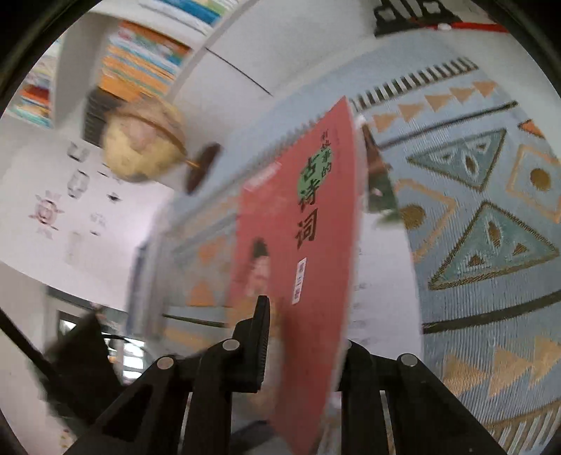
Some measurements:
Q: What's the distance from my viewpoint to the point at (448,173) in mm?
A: Estimated at 99 mm.
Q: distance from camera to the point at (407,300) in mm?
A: About 100 mm.
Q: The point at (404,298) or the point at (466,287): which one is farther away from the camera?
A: The point at (404,298) sits farther back.
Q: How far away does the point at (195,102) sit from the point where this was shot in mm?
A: Estimated at 374 mm.
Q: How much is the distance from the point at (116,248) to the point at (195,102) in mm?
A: Just about 1486 mm.
